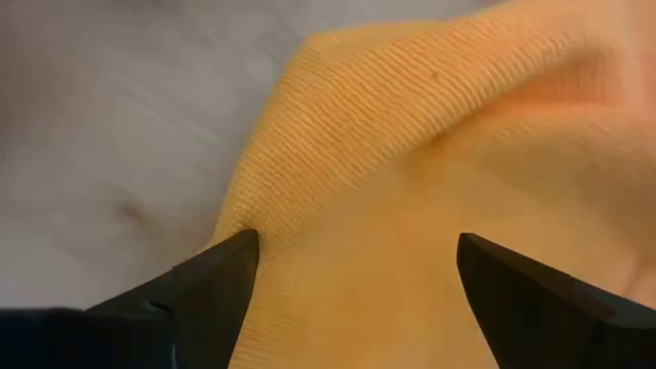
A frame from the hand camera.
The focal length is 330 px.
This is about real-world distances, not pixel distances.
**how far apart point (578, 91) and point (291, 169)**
12.9 centimeters

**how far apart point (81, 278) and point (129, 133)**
5.8 centimeters

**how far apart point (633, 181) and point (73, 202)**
23.9 centimeters

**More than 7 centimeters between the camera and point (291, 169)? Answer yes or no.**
Yes

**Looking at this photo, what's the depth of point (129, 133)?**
12.7 centimeters

